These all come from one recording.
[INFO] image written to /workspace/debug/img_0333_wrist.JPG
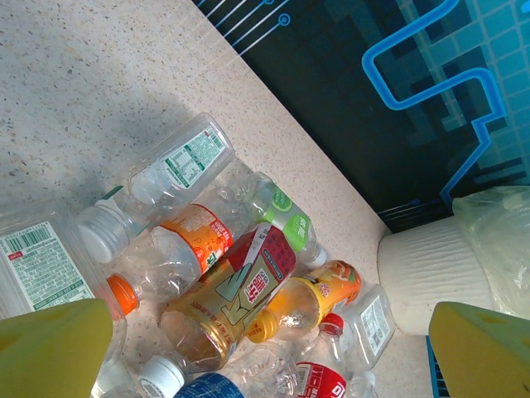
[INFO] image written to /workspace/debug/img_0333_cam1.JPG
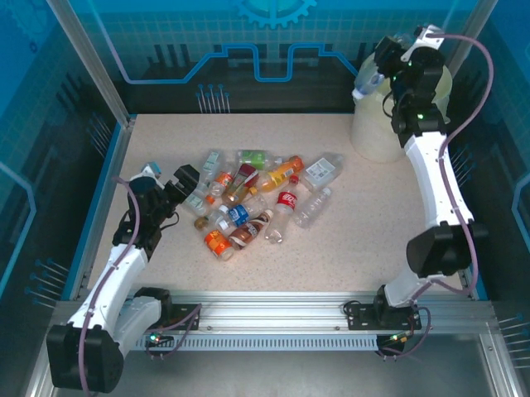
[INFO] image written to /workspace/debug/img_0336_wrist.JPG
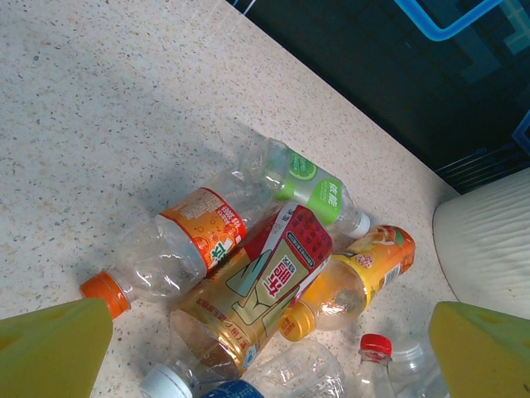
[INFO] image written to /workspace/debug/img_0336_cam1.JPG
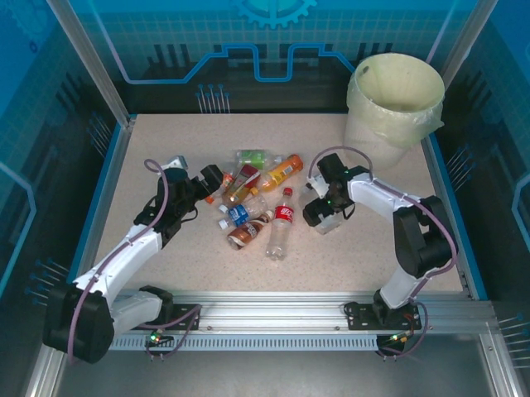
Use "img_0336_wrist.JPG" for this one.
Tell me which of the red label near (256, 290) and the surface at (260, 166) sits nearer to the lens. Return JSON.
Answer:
{"estimate": "red label near (256, 290)"}
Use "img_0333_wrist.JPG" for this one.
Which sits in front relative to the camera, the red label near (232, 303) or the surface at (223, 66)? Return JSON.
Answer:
{"estimate": "red label near (232, 303)"}
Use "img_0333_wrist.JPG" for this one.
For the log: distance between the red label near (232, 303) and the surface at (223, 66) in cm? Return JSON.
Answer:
{"estimate_cm": 34.4}
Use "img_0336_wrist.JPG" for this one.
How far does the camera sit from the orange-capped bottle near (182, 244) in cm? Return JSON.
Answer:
{"estimate_cm": 21.7}
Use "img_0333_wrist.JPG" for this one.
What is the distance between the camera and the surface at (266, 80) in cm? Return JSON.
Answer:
{"estimate_cm": 54.8}
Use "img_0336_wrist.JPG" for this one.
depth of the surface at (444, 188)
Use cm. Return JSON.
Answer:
{"estimate_cm": 66.2}
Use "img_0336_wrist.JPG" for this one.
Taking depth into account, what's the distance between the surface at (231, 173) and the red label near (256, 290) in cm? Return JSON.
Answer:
{"estimate_cm": 9.7}
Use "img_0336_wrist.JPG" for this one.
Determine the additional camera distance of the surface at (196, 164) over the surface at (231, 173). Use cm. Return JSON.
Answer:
{"estimate_cm": 4.3}
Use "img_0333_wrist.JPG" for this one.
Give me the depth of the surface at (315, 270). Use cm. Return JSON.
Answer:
{"estimate_cm": 42.2}
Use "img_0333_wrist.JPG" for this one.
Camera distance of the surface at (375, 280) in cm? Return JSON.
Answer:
{"estimate_cm": 64.7}
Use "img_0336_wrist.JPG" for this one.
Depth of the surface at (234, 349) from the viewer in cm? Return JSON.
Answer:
{"estimate_cm": 20.1}
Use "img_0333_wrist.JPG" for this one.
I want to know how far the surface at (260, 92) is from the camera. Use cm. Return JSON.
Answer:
{"estimate_cm": 52.3}
